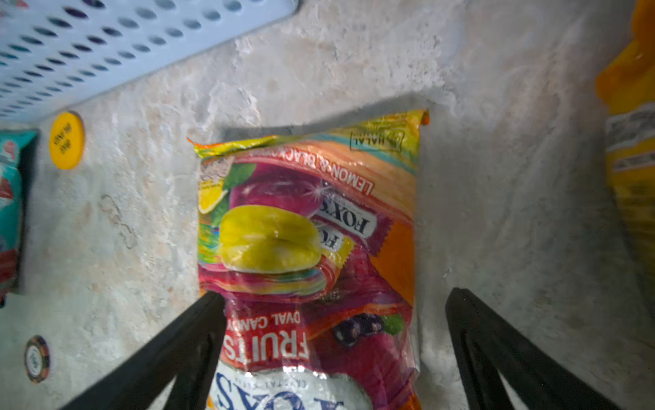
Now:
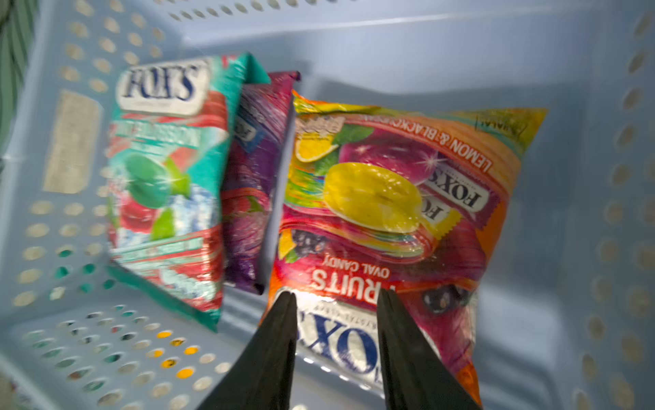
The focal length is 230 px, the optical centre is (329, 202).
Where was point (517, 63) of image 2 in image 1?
out of view
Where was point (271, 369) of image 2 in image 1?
on the gripper
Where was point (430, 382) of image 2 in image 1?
on the gripper
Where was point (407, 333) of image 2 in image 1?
on the gripper
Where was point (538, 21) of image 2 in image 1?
out of view
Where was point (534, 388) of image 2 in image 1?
out of view
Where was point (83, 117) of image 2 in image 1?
out of view
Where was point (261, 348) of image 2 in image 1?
on the gripper
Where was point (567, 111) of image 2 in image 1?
out of view
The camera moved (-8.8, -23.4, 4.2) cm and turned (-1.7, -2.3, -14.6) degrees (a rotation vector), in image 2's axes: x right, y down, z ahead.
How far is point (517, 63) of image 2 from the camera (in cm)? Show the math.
Match in image 1: out of view, so can't triangulate
Depth ≈ 13.1 cm
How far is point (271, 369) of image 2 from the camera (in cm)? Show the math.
Match in image 1: it moves with the camera, so can't triangulate
Depth ≈ 6.5 cm
